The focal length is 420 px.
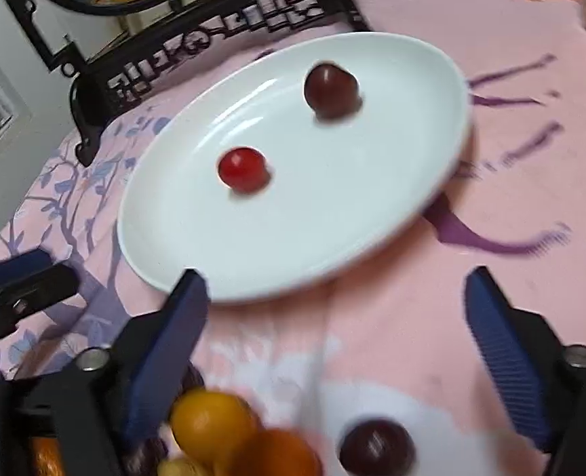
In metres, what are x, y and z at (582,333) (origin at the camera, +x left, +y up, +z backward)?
(-0.120, -0.046, -0.143)

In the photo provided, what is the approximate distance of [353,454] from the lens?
141 mm

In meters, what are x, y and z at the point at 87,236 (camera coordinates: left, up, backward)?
(0.197, -0.006, -0.366)

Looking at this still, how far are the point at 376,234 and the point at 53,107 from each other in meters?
1.425

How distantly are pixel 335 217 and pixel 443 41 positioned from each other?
8.23 inches

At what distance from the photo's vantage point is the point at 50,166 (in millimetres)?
534

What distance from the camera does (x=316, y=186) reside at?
26.9 centimetres

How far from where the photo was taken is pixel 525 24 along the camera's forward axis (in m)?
0.291

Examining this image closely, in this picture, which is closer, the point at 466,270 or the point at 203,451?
the point at 203,451

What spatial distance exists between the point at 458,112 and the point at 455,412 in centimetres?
15.9

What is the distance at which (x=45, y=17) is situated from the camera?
111.3cm

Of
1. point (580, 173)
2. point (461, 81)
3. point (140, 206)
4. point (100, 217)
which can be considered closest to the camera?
point (580, 173)

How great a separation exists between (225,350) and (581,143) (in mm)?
235

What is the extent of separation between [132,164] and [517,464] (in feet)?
1.340

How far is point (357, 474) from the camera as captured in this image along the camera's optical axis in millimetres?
141

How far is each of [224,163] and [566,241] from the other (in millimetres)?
216

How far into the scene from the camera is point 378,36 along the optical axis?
1.001 feet

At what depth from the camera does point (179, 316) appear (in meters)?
0.102

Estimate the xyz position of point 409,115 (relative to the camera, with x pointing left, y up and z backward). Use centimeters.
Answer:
(-8.0, 8.3, -27.0)

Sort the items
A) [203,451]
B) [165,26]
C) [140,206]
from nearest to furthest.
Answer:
[203,451] → [140,206] → [165,26]

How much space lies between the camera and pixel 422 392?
16.6 centimetres

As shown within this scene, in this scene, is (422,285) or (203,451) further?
(422,285)

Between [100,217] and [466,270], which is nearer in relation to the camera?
[466,270]
